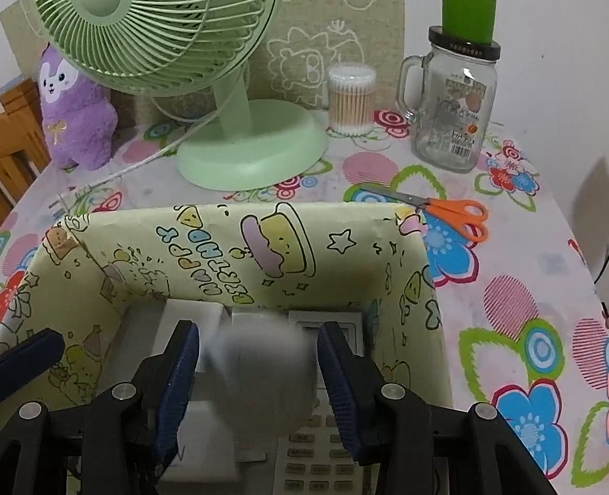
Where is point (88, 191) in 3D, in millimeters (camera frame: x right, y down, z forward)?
(-259, -70, 323)

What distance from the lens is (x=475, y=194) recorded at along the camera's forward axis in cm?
29.2

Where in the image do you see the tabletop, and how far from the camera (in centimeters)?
[522, 308], 20.9 centimeters

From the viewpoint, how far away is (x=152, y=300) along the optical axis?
0.645 feet

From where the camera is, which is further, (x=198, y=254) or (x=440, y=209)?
(x=440, y=209)

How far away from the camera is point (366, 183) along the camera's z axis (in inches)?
11.99

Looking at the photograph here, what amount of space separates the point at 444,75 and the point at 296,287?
0.783ft

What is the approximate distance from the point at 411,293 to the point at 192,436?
0.125m

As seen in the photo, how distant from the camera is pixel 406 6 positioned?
0.304m

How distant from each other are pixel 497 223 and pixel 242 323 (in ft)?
0.800

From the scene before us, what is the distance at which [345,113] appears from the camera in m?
0.344

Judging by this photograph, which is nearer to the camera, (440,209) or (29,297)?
(29,297)

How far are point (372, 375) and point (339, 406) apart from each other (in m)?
0.013

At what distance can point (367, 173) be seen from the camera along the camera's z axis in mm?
314

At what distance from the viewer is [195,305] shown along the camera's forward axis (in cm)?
19.1

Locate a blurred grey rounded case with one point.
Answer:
(265, 379)

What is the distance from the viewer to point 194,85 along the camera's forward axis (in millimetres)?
222

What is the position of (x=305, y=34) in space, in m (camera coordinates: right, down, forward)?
(0.011, -0.267, 0.343)

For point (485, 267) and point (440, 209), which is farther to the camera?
point (440, 209)
